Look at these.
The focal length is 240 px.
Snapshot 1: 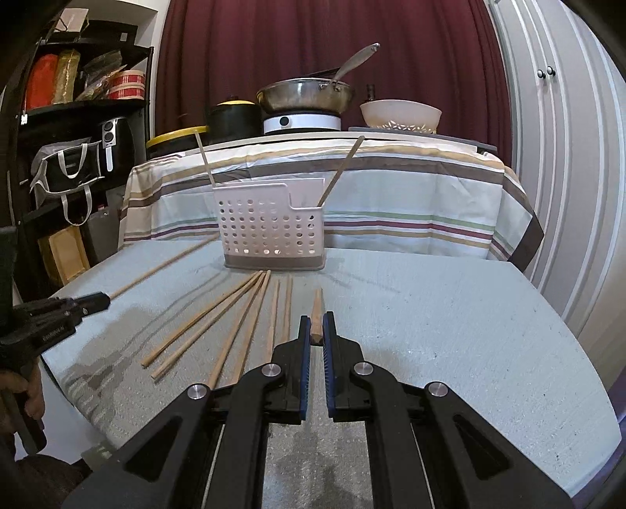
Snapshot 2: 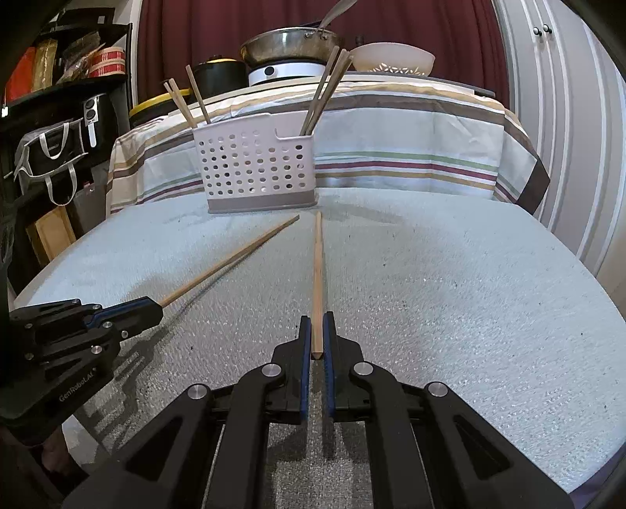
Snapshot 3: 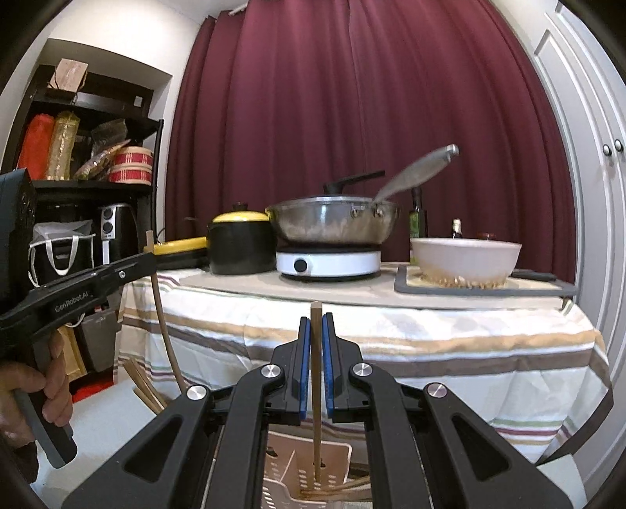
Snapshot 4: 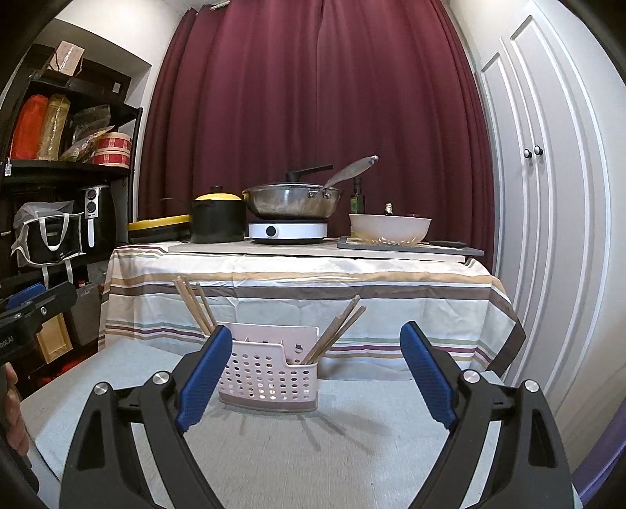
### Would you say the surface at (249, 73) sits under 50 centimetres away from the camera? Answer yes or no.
No

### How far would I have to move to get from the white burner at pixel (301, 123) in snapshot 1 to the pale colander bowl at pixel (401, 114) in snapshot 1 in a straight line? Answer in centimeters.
28.0

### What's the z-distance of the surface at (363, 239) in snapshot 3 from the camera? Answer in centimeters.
47.8

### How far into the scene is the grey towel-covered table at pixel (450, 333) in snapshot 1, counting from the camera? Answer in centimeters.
24.3

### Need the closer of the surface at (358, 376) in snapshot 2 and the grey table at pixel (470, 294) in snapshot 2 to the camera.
surface at (358, 376) in snapshot 2

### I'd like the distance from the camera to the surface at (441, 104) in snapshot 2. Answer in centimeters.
36.3

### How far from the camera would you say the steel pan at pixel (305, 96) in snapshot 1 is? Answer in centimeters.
55.5

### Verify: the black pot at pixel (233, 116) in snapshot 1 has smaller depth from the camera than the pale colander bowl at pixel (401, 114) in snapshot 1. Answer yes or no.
No

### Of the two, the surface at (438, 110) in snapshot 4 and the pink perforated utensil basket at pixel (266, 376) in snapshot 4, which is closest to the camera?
pink perforated utensil basket at pixel (266, 376) in snapshot 4

